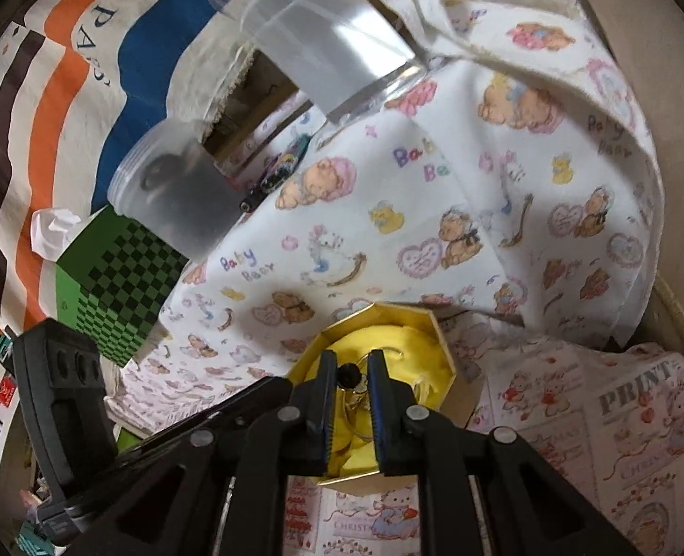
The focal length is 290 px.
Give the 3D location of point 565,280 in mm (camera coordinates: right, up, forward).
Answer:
(160, -1, 159)

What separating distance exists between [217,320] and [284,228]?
13.0cm

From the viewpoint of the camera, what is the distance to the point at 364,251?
15.9 cm

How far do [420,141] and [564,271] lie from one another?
0.137 metres

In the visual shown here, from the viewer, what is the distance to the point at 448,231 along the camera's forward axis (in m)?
0.152

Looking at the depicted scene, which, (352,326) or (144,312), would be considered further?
(144,312)

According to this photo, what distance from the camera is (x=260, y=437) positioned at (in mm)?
66

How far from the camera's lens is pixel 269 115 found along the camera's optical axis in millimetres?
221

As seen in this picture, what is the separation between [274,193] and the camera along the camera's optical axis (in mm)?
157

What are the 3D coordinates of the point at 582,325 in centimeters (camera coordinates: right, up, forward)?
(21.3, -4.1, 18.4)

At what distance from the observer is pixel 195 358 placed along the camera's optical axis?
0.940ft

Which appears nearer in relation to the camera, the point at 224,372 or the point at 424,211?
the point at 424,211

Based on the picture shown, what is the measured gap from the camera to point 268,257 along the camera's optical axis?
171 millimetres

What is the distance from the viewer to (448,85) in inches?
3.76

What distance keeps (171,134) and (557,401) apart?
11.91 inches

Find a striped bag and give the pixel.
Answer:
(63,85)

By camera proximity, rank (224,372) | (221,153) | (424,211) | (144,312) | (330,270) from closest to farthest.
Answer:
(424,211) → (330,270) → (144,312) → (221,153) → (224,372)

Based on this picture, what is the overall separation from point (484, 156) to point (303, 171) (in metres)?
0.089
